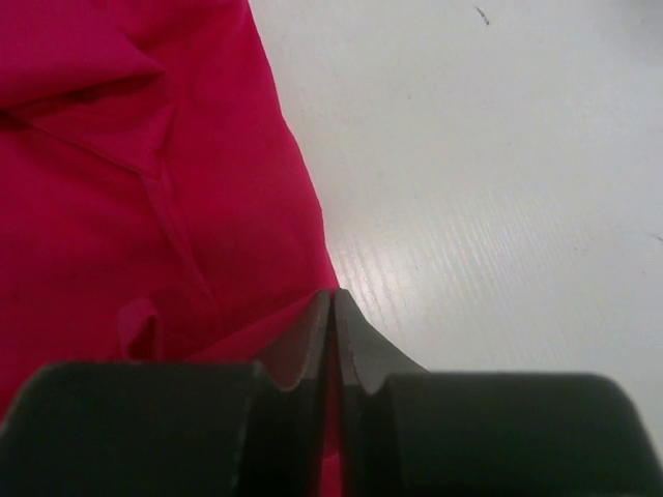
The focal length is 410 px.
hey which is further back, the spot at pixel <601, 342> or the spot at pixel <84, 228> the spot at pixel <601, 342>
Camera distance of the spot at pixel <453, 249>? 21.8 cm
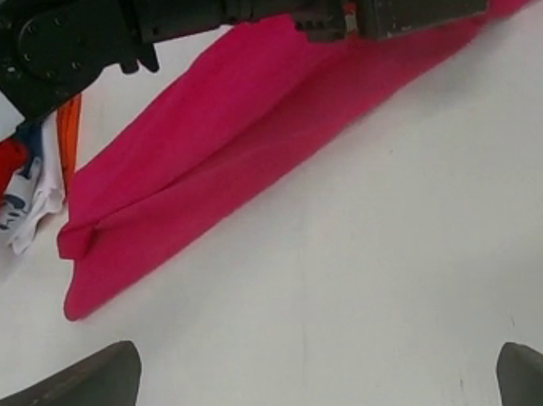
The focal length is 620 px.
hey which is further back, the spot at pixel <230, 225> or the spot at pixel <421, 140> the spot at pixel <230, 225>
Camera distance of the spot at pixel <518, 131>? 37.6 cm
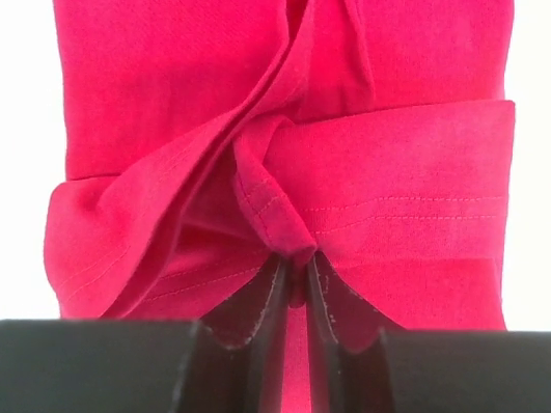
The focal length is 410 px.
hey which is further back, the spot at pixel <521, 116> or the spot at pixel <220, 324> the spot at pixel <521, 116>
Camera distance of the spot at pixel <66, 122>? 18.6 cm
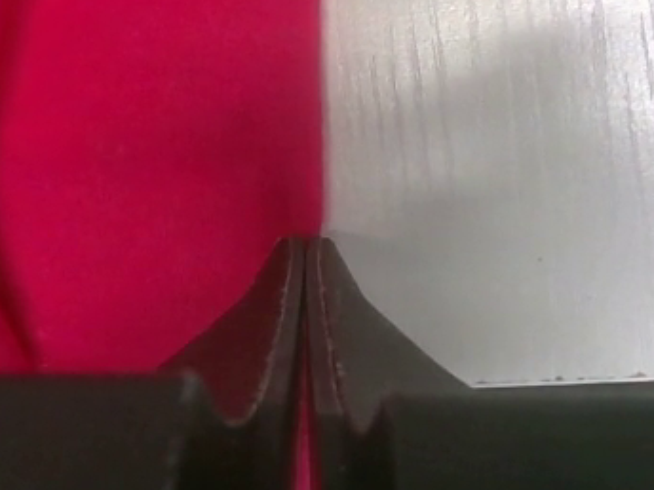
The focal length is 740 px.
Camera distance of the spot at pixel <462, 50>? 14.4 cm
